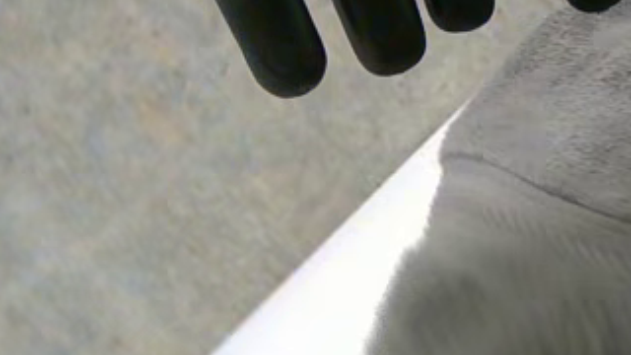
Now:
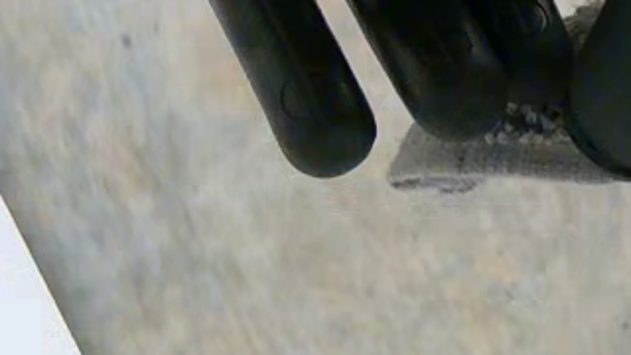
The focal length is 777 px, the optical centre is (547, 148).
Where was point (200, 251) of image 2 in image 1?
out of view
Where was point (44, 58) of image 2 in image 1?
out of view
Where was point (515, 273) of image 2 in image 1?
[180, 53]
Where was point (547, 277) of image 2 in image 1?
[215, 50]
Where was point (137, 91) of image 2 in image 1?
out of view
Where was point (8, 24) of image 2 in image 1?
out of view
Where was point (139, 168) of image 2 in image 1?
out of view
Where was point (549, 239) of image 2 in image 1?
[205, 13]
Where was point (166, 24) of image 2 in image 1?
out of view
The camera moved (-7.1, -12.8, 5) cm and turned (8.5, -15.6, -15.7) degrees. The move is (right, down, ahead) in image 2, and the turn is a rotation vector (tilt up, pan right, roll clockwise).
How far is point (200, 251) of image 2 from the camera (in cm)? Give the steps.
Same point in image 1: out of view, so can't triangulate
Depth by eye ~ 57.1 cm
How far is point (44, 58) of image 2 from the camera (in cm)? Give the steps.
Same point in image 1: out of view, so can't triangulate
Depth by eye ~ 56.4 cm
